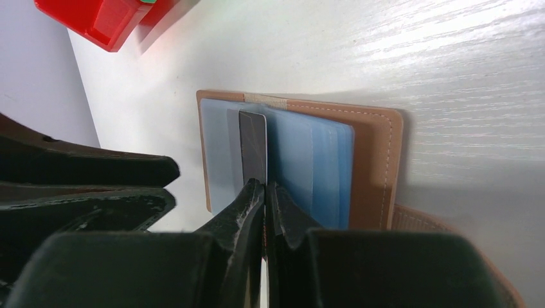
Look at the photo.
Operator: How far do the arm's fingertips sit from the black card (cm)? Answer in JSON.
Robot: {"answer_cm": 3.6}
